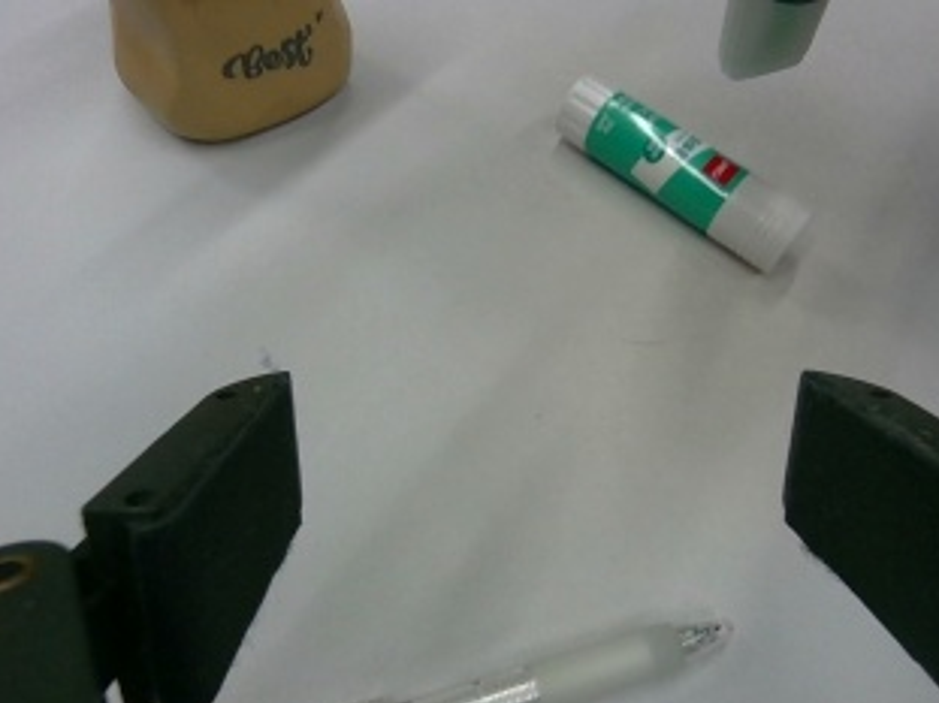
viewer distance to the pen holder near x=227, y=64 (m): 0.215
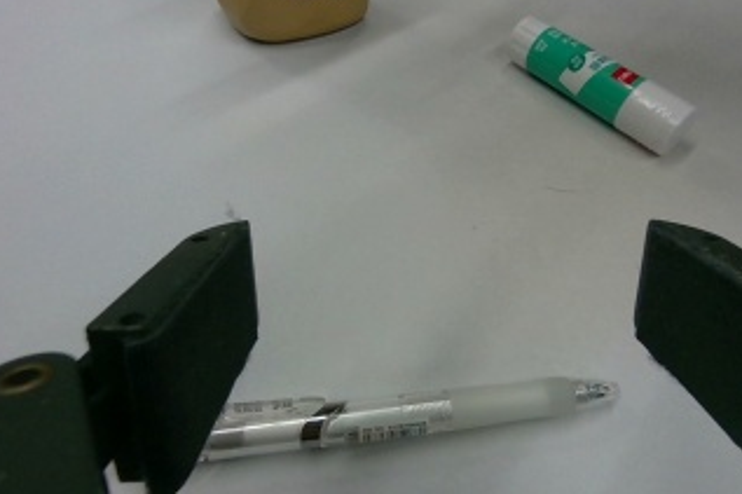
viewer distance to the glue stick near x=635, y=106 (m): 0.230
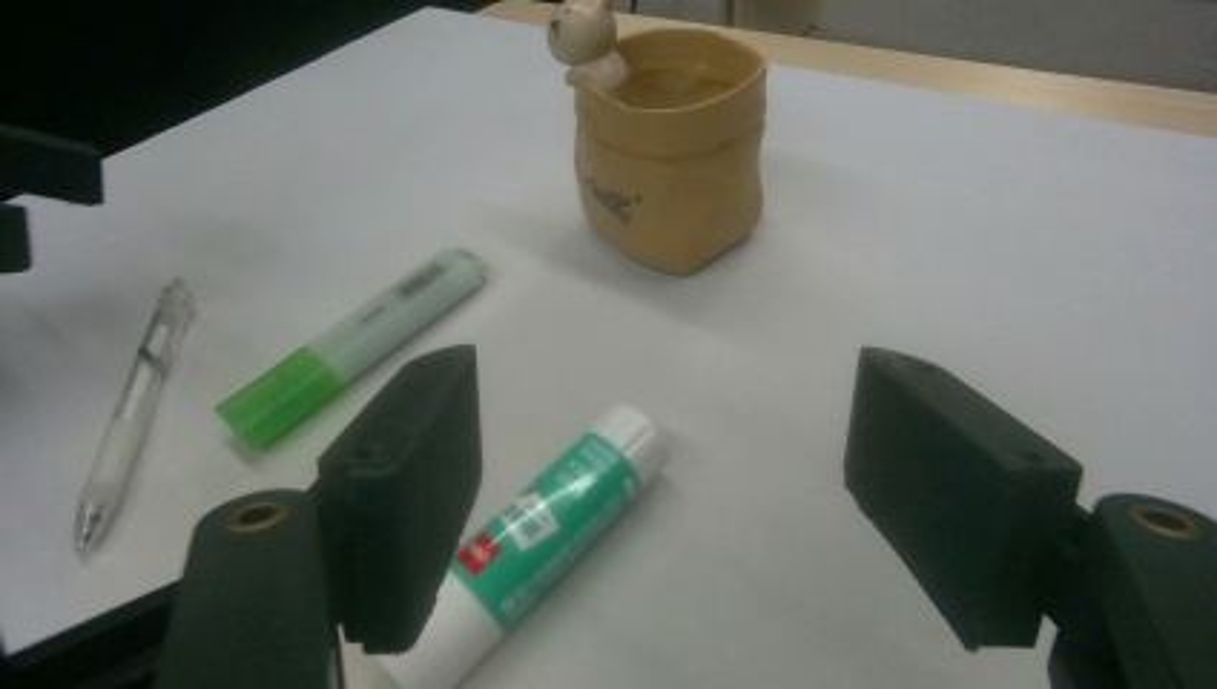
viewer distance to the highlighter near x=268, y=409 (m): 0.231
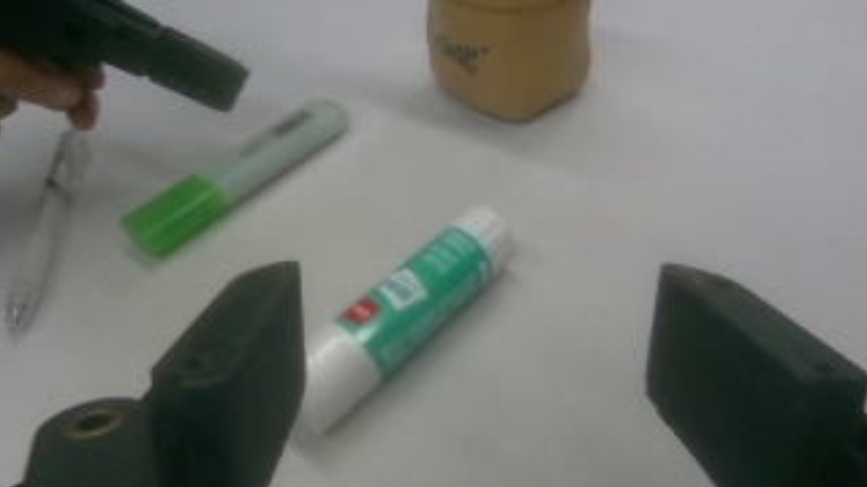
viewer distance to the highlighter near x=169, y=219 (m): 0.255
